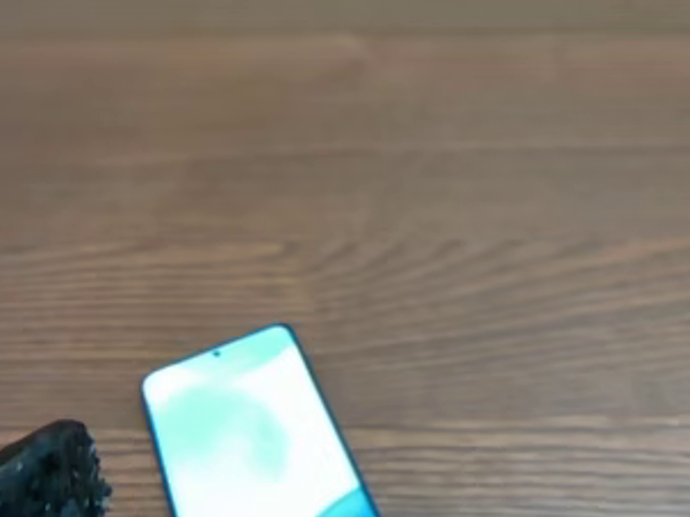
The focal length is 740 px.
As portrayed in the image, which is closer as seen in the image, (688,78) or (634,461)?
(634,461)

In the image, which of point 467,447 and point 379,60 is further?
point 379,60

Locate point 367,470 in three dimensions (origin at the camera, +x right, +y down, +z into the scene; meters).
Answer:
(0.012, 0.093, 0.337)

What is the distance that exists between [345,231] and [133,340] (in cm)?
12.8

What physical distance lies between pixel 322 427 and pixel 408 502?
0.168 feet

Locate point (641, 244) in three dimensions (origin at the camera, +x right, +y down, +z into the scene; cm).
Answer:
(17.2, -0.7, 41.1)

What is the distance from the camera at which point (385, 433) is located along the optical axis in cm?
34.9

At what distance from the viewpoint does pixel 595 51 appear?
22.14 inches

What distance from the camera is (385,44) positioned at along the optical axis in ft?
1.946

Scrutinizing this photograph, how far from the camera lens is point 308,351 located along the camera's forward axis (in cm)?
38.6

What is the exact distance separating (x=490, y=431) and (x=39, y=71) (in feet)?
1.499

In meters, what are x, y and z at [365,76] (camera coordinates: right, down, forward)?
(0.017, -0.140, 0.562)

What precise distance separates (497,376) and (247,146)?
0.803ft

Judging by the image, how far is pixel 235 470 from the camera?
13.18 inches

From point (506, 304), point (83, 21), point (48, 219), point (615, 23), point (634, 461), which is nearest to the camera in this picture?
point (634, 461)

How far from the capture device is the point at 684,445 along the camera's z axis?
12.75 inches

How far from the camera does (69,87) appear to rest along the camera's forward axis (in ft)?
1.913

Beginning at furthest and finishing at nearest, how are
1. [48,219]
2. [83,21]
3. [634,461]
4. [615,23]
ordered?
[83,21]
[615,23]
[48,219]
[634,461]

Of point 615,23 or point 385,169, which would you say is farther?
point 615,23

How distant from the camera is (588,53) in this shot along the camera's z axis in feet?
1.848

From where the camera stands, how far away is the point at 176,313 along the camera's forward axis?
413mm

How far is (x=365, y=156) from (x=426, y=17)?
0.173m

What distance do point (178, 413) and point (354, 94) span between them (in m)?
0.279
